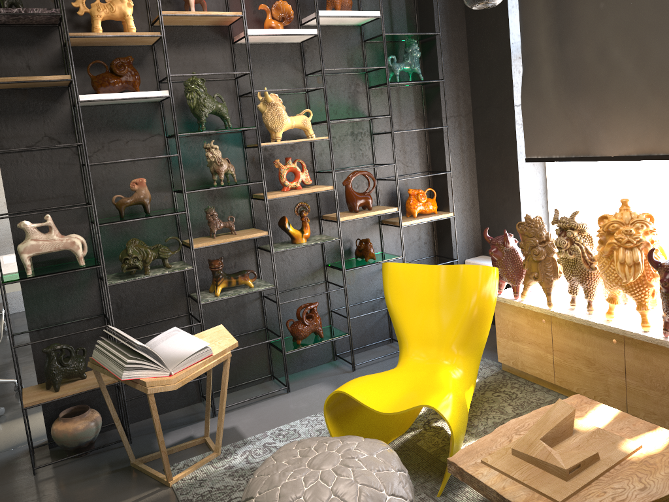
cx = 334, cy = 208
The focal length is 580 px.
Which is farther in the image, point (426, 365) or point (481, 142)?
point (481, 142)

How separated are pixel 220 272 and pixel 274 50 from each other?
151 cm

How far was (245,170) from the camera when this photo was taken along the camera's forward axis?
382 cm

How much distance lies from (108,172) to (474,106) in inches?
106

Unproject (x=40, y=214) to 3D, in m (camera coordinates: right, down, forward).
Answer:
(-1.66, 0.03, 3.26)

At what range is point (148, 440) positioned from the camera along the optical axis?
3333 millimetres

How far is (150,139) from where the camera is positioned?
3.52m

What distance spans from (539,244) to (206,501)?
2197 mm

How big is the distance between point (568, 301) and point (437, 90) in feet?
6.02

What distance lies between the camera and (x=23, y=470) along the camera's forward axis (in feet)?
10.3

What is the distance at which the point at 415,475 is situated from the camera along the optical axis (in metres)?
2.72

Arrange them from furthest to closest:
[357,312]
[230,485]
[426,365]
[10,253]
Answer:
[357,312] > [10,253] > [426,365] > [230,485]

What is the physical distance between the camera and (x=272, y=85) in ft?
12.7

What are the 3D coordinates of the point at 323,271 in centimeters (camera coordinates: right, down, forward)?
(-8, 45, 415)

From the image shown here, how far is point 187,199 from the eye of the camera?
3377mm

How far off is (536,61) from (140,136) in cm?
262

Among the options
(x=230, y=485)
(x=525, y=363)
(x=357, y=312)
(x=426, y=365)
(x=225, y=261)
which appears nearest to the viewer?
(x=230, y=485)

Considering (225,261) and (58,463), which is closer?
(58,463)

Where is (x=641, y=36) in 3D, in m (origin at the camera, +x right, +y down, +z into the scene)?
(1.71, -0.96, 3.22)

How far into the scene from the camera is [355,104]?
4.19m

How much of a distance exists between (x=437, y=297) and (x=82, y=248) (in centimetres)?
206

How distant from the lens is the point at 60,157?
3.29 metres

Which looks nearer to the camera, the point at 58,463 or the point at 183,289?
the point at 58,463
